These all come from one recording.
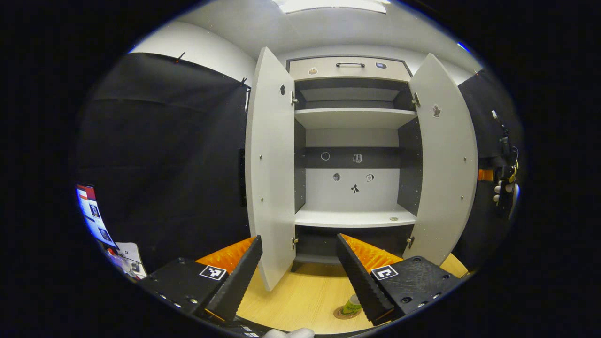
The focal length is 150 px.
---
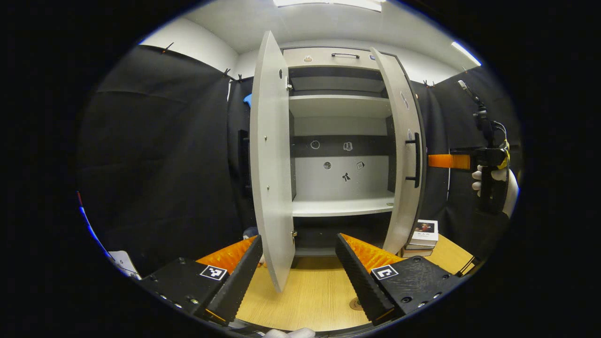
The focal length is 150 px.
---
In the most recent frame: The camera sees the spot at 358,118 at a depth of 68 centimeters.
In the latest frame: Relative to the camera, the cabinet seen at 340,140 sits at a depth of 69 centimeters.
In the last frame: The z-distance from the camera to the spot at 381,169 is 68 centimeters.
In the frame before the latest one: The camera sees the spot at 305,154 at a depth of 73 centimeters.
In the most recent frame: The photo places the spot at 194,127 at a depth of 66 centimeters.
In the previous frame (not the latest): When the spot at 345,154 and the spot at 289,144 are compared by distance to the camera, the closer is the spot at 289,144.
